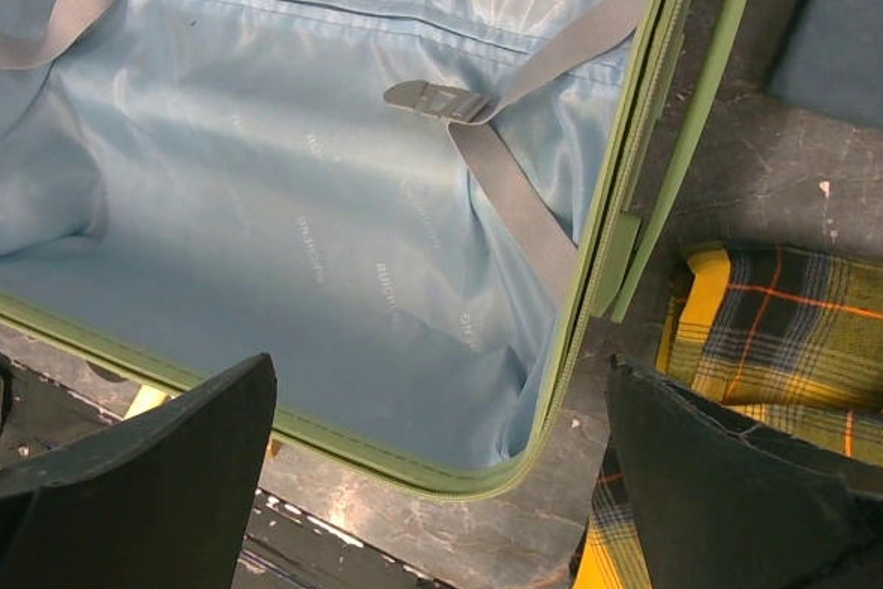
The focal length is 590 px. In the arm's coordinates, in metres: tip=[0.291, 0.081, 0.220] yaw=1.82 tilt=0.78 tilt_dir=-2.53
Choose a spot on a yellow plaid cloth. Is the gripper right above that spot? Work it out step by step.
Yellow plaid cloth: at (799, 339)
Where the gripper would land: (537, 283)
Error right in the image ≈ 0.123 m
Error up in the image ≈ -0.027 m
Image right, in the arm's axes = (cos(yaw), sin(yaw)) = (cos(1.82), sin(1.82)) = (-0.247, 0.969)
Image up, in the arm's axes = (-sin(yaw), cos(yaw)) = (-0.969, -0.247)
Move = error right * image right + error up * image up = 0.123 * (-0.247, 0.969) + (-0.027) * (-0.969, -0.247) = (-0.004, 0.126) m
Target = tip + move = (0.291, 0.081) + (-0.004, 0.126) = (0.287, 0.207) m
Distance to move = sqrt((-0.004)^2 + 0.126^2) = 0.126 m
Lined up (within 0.02 m)? 0.126 >= 0.02, so no
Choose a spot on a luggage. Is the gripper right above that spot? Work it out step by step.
Luggage: at (216, 179)
Where the gripper would land: (537, 283)
Error right in the image ≈ -0.229 m
Error up in the image ≈ 0.052 m
Image right, in the arm's axes = (cos(yaw), sin(yaw)) = (cos(1.82), sin(1.82)) = (-0.247, 0.969)
Image up, in the arm's axes = (-sin(yaw), cos(yaw)) = (-0.969, -0.247)
Move = error right * image right + error up * image up = -0.229 * (-0.247, 0.969) + 0.052 * (-0.969, -0.247) = (0.006, -0.235) m
Target = tip + move = (0.291, 0.081) + (0.006, -0.235) = (0.297, -0.154) m
Distance to move = sqrt(0.006^2 + (-0.235)^2) = 0.235 m
Lined up (within 0.02 m)? 0.235 >= 0.02, so no
